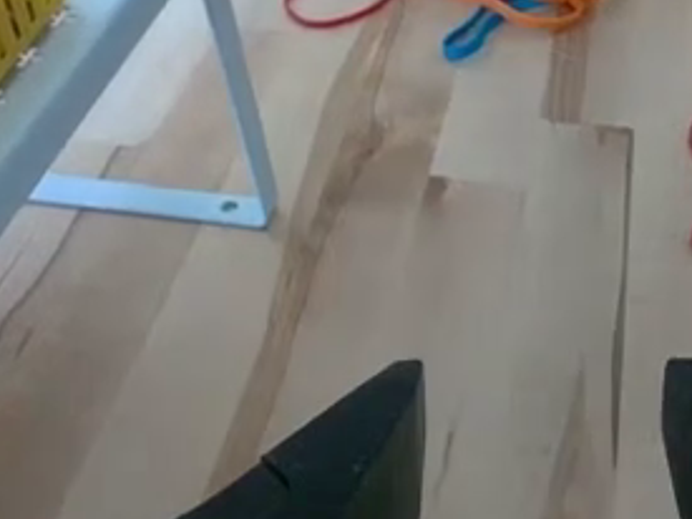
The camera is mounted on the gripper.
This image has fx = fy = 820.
[INFO] point [308, 260] depth: 33.4 cm.
[INFO] point [303, 258] distance from lens: 33.6 cm.
[INFO] proximity winner point [230, 61] vs point [300, 505]: Point [300, 505].
[INFO] 3D dist point [308, 260] to point [615, 419]: 13.6 cm.
[INFO] point [313, 484] depth: 7.1 cm.
